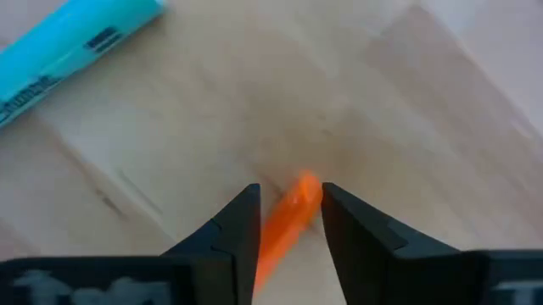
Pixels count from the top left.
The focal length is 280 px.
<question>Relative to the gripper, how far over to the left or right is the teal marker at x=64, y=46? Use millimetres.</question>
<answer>left: 78 mm</answer>
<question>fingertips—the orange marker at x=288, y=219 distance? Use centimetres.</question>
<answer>roughly 1 cm</answer>
